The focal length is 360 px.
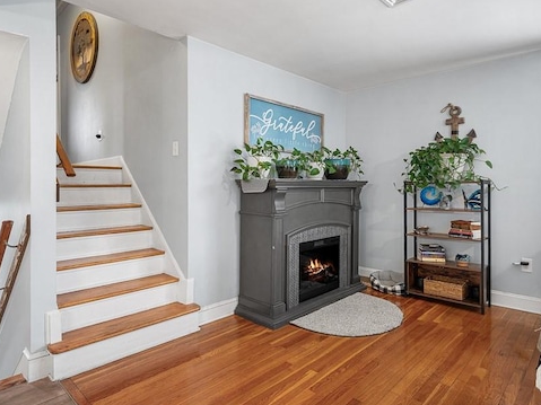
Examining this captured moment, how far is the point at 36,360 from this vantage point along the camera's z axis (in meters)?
2.13

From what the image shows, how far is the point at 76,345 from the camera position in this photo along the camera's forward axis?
218 centimetres

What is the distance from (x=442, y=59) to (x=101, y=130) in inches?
146

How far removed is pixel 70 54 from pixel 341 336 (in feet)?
16.5

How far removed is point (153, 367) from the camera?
231 centimetres

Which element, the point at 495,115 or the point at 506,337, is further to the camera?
the point at 495,115

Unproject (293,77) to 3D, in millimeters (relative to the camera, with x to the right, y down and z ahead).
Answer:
(238, -1348, 3814)

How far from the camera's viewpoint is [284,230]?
3063 millimetres

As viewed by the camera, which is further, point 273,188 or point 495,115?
point 495,115

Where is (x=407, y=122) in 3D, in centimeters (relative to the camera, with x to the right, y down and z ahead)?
(155, -91, 410)

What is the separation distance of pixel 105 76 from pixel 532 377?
4581 millimetres

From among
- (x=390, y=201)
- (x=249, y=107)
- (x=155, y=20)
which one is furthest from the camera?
(x=390, y=201)

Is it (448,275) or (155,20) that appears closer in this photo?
(155,20)

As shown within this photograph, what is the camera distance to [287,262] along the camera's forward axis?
3.08 metres

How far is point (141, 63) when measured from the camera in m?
3.35

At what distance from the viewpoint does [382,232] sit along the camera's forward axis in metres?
4.32

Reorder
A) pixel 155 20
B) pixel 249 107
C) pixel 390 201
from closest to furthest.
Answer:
pixel 155 20, pixel 249 107, pixel 390 201

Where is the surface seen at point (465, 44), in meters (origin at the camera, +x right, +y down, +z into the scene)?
(1.66, -1.35, 3.08)

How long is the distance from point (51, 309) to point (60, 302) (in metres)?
0.14

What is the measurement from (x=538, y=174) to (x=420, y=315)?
167cm

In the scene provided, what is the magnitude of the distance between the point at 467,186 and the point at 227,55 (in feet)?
8.76

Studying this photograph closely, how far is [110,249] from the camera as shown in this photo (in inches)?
119

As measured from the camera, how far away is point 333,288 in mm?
3649
